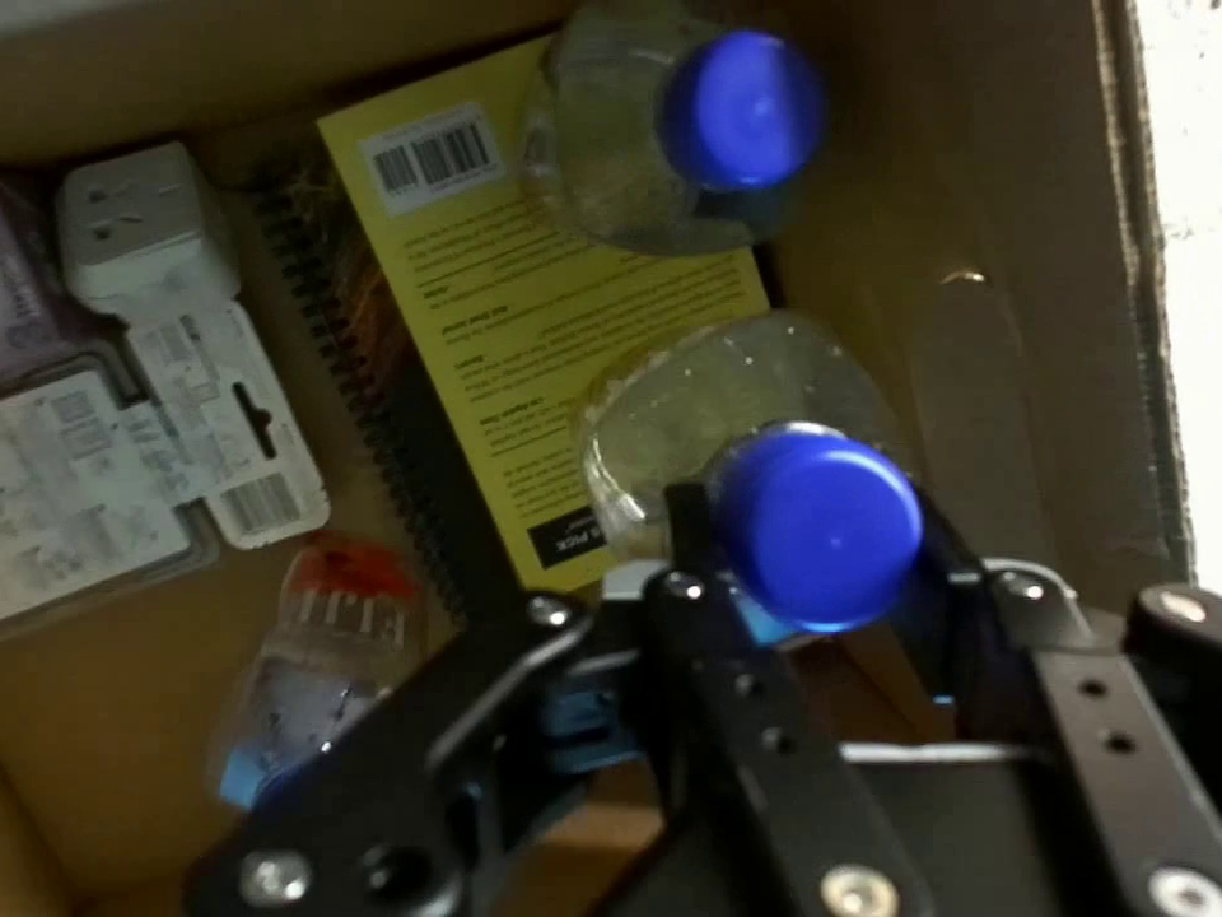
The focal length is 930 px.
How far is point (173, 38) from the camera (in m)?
0.19
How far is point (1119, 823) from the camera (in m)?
0.08
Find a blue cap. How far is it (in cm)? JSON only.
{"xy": [819, 530], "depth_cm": 14.7}
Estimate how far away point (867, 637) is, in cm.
41.9
